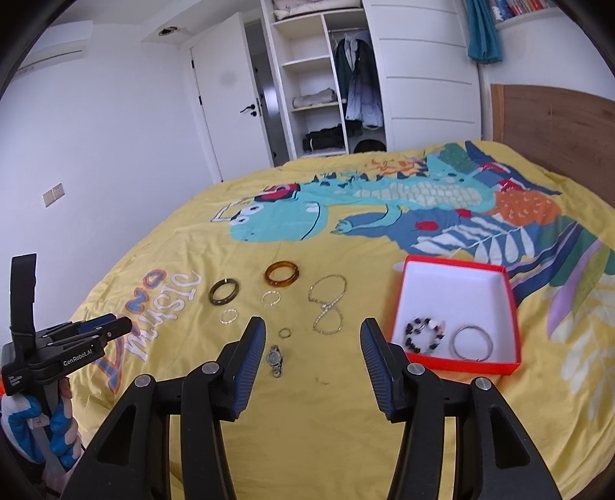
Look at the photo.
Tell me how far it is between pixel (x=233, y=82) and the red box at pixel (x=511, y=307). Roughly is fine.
232 cm.
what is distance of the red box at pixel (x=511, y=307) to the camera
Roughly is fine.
29 cm.
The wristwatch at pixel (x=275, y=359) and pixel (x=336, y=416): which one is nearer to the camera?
Pixel (x=336, y=416).
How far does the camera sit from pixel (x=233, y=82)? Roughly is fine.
155 cm.
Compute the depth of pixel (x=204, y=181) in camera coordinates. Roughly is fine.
228 cm.
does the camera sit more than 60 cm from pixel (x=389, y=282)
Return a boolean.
False
